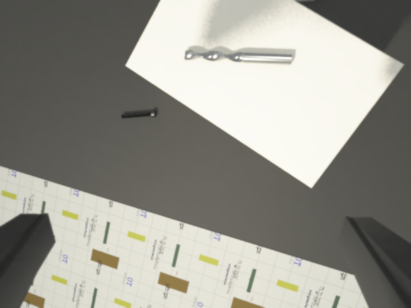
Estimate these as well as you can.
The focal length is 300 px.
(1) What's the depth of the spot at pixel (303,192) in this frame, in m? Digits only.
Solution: 0.252
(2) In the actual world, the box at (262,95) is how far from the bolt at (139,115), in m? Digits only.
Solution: 0.128
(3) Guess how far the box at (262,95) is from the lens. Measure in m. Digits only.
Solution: 0.181
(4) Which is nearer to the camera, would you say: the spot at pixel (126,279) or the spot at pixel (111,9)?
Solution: spot at pixel (111,9)
